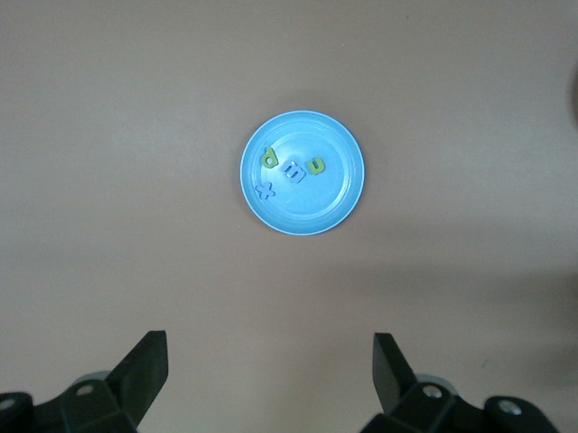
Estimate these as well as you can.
**Question:** How wide does the blue plate located at <302, 161> measure? (Unit: centimeters)
**Answer:** 19.9 centimeters

